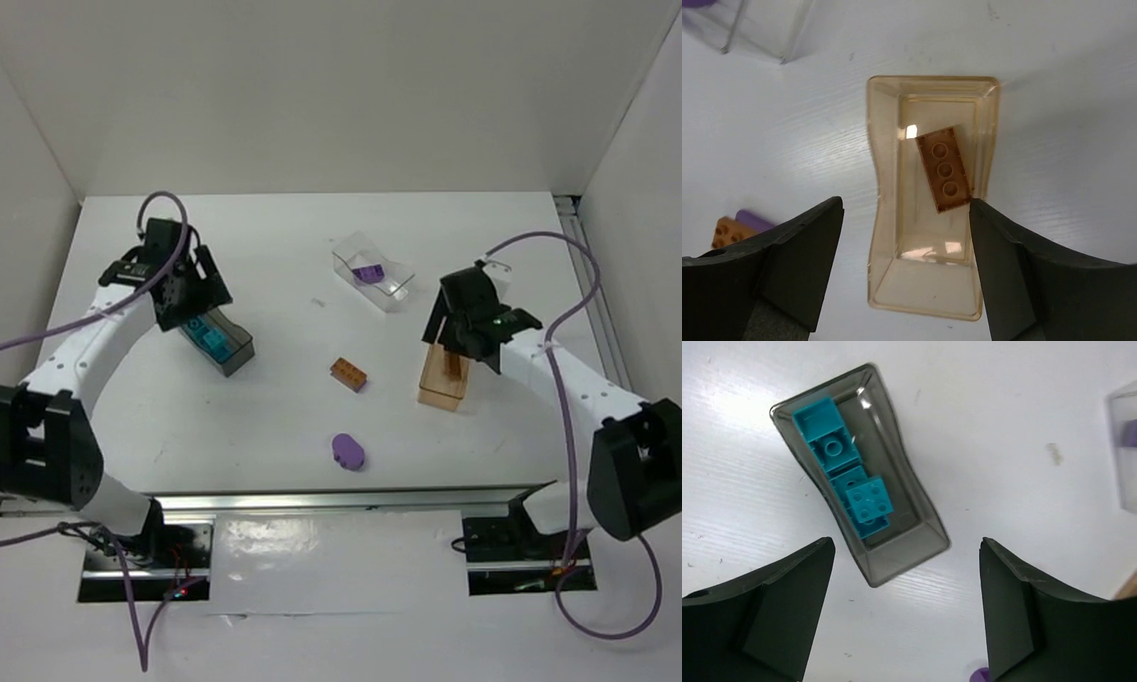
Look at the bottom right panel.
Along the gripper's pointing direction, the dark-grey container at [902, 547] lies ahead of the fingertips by 7 cm.
